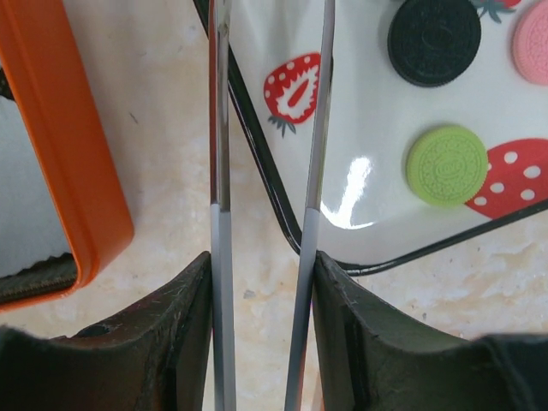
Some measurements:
If this photo were flipped top to bottom, which half would the green cookie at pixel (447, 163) appear in, right or left?
right
Is the gripper's horizontal pixel coordinate larger or smaller than the green cookie's, when x is measured from the right edge of the camera image?
larger
Which half of the photo could be discarded by mistake without losing the part of the strawberry tray at pixel (384, 229), right or left?
left
